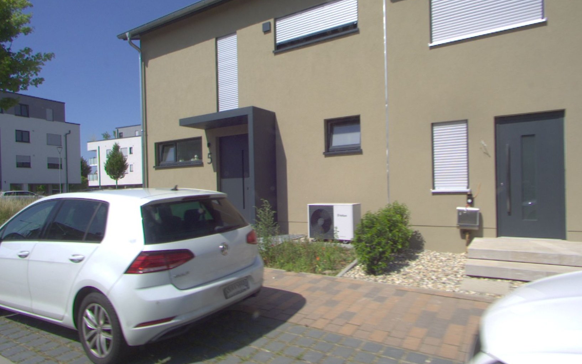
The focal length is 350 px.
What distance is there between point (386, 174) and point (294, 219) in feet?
8.59

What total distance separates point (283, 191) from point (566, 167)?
5904 mm

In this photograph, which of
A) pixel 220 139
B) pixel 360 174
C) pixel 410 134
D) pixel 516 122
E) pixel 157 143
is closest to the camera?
pixel 516 122

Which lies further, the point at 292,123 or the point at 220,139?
the point at 220,139

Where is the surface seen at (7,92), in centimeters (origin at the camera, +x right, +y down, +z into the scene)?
(-506, -153, 654)

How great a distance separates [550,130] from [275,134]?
5857 millimetres

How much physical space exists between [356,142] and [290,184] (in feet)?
6.49

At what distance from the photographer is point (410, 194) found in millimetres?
7224

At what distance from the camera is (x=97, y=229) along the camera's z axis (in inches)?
127

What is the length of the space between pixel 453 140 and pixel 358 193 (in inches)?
89.0

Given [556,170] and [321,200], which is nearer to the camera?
[556,170]

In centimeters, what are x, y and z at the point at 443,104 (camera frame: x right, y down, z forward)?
(305, -148, 685)

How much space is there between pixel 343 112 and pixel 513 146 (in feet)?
11.6

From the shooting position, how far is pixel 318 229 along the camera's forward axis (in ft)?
24.9

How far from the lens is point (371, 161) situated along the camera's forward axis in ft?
25.3

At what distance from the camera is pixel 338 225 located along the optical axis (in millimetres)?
7328

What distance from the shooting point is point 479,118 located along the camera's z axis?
6.52m

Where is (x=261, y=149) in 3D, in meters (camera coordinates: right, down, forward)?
(-0.71, -0.75, 8.58)

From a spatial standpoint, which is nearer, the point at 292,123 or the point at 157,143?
the point at 292,123

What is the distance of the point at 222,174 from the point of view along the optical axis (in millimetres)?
10340

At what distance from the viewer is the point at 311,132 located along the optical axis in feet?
28.1

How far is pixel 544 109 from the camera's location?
19.5 ft

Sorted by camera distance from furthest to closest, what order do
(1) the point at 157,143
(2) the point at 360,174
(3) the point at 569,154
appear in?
(1) the point at 157,143, (2) the point at 360,174, (3) the point at 569,154
